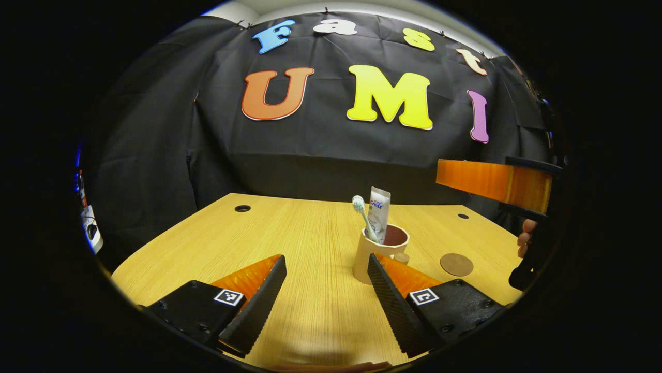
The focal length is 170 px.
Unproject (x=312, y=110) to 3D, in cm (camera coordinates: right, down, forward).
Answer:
(-6.1, -34.8, 54.8)

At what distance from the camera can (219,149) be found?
566 millimetres

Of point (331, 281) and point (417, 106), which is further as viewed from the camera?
point (417, 106)

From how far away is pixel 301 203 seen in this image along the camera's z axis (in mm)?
580

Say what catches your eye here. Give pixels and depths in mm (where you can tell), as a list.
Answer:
- cup (363, 254): 224 mm
- table (289, 244): 330 mm
- toothbrush (360, 209)
- coaster (456, 264): 253 mm

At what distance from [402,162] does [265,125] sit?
1.798ft

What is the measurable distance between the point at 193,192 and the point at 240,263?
601mm

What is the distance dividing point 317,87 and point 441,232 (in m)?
0.725

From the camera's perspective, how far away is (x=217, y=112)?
506 millimetres

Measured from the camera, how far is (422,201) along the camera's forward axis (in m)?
0.628

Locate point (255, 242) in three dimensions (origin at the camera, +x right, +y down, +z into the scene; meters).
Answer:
(-0.157, 0.122, 0.315)

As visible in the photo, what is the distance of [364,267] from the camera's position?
22.6 centimetres

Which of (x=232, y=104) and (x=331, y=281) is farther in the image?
(x=232, y=104)

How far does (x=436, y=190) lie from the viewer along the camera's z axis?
0.611 metres

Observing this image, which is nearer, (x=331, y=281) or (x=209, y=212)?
(x=331, y=281)

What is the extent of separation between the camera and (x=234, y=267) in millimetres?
228

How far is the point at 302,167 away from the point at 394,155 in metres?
0.347

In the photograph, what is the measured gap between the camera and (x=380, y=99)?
523 millimetres
